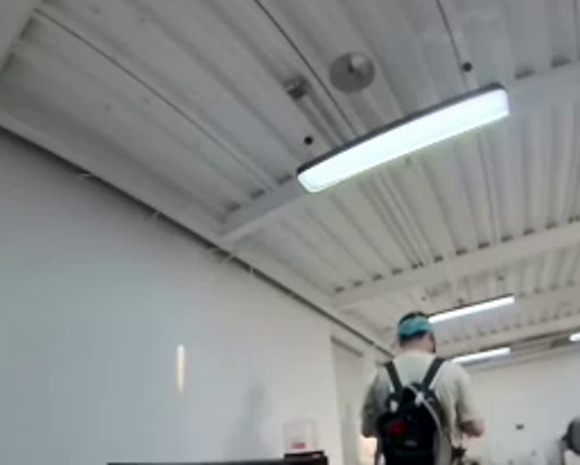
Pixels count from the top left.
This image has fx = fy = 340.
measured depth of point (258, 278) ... 3.16 m
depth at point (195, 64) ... 1.78 m
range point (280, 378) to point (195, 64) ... 2.43 m
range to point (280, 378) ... 2.81 m
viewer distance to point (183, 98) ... 1.94 m
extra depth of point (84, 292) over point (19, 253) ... 0.22 m
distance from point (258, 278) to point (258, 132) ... 1.43 m
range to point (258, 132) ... 2.20 m
